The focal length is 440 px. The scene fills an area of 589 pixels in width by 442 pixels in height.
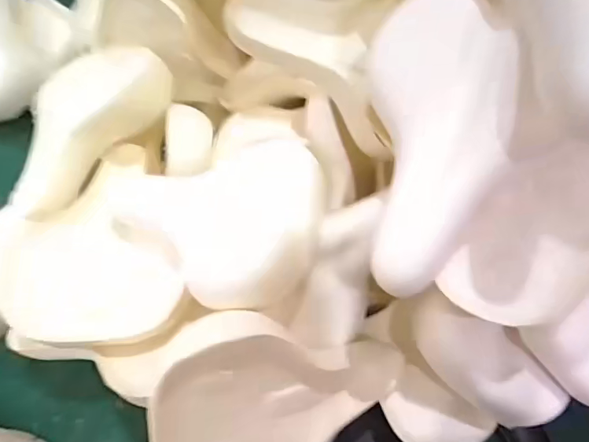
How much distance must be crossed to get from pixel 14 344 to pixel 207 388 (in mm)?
286

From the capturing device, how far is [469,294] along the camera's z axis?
14.44 inches

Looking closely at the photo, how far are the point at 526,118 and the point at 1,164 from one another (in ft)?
2.819

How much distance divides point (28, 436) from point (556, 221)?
606 mm

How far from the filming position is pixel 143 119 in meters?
0.608

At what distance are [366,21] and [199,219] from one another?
278 millimetres

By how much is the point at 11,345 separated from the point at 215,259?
275 millimetres

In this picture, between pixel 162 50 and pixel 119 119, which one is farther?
pixel 162 50

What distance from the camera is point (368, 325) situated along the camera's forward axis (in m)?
0.566

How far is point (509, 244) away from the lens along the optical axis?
36.7 centimetres

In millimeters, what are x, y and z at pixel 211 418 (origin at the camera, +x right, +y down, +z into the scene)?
(-73, 178, 416)

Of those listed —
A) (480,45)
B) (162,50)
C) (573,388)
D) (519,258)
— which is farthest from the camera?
(162,50)

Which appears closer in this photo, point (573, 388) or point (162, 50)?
point (573, 388)

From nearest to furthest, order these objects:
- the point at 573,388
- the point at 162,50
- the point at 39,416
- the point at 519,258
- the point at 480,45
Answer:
the point at 480,45 → the point at 519,258 → the point at 573,388 → the point at 39,416 → the point at 162,50

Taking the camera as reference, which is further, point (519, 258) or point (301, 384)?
point (301, 384)

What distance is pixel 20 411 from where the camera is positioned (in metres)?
0.585

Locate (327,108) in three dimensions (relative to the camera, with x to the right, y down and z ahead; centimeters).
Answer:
(3.7, -12.2, 46.8)

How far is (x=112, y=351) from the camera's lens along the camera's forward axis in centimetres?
51.0

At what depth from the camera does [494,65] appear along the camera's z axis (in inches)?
12.42

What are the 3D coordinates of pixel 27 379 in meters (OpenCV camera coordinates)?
(-0.324, 0.195, 0.600)

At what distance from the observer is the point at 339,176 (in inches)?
19.25

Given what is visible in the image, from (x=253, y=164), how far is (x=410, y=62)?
0.237 m

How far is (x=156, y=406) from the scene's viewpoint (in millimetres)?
393
